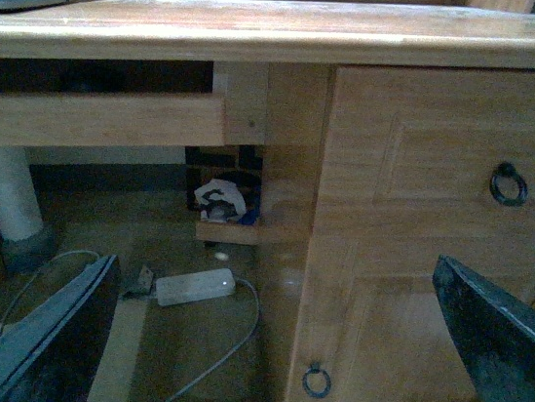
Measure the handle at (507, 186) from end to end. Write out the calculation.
Real span ≈ 4.7 cm
Edge pixels: (494, 169), (521, 205)
Apparent span = sqrt((521 - 494)^2 + (205 - 169)^2) = 45 px
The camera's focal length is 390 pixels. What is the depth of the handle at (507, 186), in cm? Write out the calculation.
Distance from the camera = focal length * real span / apparent span = 390 * 4.7 / 45 = 40.7 cm
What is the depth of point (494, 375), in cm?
8.0
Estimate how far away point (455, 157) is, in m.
0.404
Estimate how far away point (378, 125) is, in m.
0.377
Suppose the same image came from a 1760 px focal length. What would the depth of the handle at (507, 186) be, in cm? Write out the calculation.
Distance from the camera = focal length * real span / apparent span = 1760 * 4.7 / 45 = 183.8 cm
